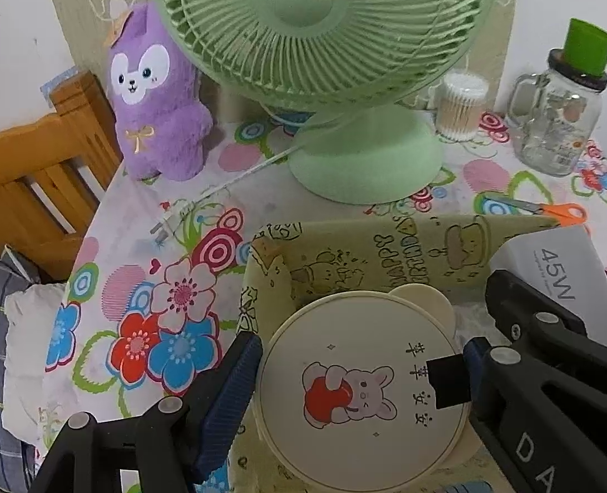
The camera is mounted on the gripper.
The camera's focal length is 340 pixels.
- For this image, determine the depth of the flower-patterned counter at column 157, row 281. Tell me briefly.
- I'd say 31.4 cm.
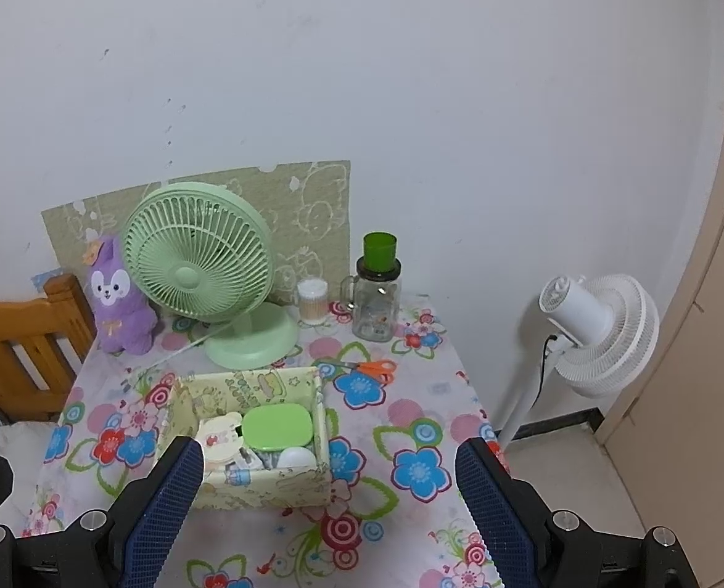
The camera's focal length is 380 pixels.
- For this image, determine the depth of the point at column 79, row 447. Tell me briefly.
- I'd say 43.8 cm.
